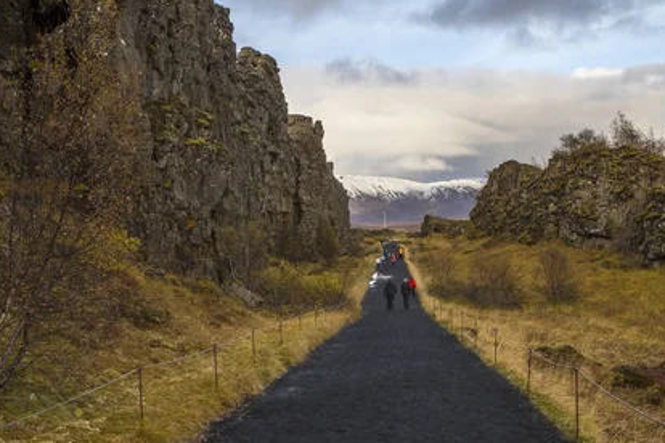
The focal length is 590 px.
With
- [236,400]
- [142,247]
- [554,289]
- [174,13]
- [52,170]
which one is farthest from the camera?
[554,289]

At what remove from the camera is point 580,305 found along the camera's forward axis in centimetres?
5089

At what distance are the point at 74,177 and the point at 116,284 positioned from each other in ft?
50.2

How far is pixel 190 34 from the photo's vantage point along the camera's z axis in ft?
152

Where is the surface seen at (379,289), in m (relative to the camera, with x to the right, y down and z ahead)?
(5.90, 8.40, 73.50)

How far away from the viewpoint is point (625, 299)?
50.1 metres

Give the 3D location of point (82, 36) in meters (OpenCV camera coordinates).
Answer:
(-10.41, -7.75, 24.37)

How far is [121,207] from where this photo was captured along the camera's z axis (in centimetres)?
1779

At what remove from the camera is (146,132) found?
114 ft

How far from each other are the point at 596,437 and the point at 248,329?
22985 mm

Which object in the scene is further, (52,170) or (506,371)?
(506,371)

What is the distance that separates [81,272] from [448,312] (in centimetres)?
3549

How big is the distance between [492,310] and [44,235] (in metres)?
41.1

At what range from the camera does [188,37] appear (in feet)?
151

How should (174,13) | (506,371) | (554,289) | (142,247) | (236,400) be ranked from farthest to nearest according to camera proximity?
(554,289), (174,13), (142,247), (506,371), (236,400)

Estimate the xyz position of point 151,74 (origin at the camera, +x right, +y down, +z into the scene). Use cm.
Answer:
(-1286, -1049, 4166)

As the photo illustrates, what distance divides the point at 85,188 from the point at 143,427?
6246 mm

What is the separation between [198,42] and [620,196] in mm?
55432

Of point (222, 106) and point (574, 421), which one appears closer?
point (574, 421)

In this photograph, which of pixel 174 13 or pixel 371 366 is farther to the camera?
pixel 174 13

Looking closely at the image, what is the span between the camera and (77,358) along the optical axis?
20.5 m

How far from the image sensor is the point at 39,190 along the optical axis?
615 inches

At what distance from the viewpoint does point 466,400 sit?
19.9 metres
